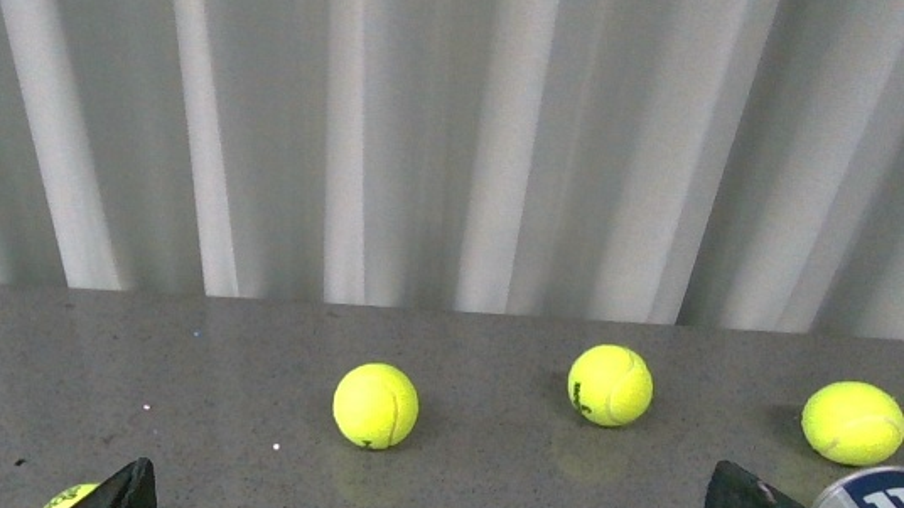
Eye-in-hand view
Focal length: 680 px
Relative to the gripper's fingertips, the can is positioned 23.6 centimeters to the right, 16.2 centimeters down and 16.7 centimeters forward.
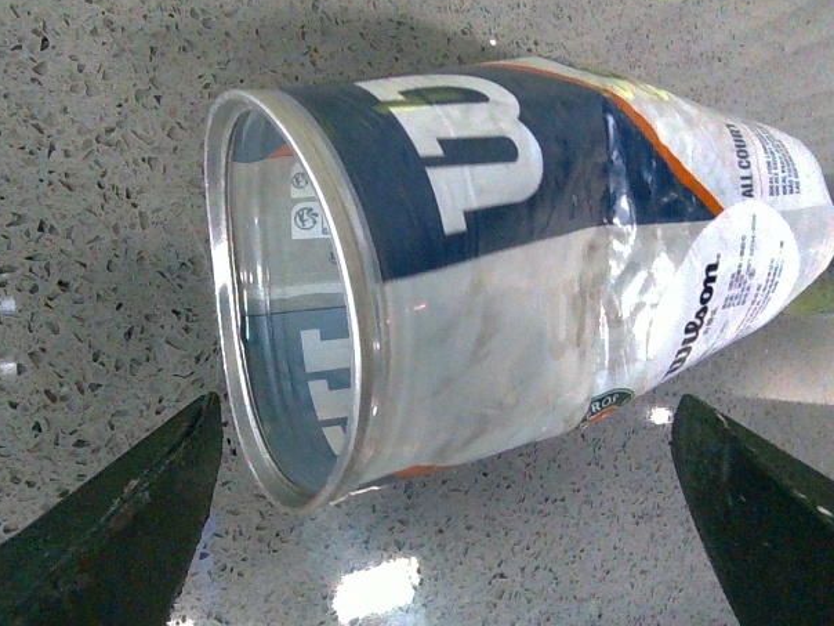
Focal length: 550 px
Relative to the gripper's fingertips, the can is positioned 0.3 centimeters to the right, 3.2 centimeters up and 0.2 centimeters forward.
